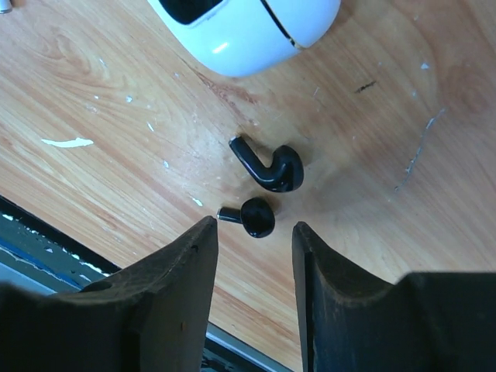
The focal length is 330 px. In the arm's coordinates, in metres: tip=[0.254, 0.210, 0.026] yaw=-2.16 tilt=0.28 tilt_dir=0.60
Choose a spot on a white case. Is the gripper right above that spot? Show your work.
White case: pixel (244, 26)
Going straight down, the gripper lands at: (257, 214)
Offset right in the image ~ 0.005 m (measured parallel to the ground, though from here the point appears left of the landing spot)
Offset up in the image ~ 0.089 m
Image right, in the arm's axes = (cos(yaw), sin(yaw)) = (cos(-2.16), sin(-2.16)) = (-0.556, -0.831)
Image up, in the arm's axes = (-sin(yaw), cos(yaw)) = (0.831, -0.556)
Move = offset right * image right + offset up * image up = 0.005 * (-0.556, -0.831) + 0.089 * (0.831, -0.556) = (0.071, -0.054) m
Goal = tip + move = (0.254, 0.210) + (0.071, -0.054) = (0.325, 0.156) m
Length of the move = sqrt(0.071**2 + (-0.054)**2) = 0.089 m
Lined up (within 0.02 m)? 0.089 >= 0.02, so no
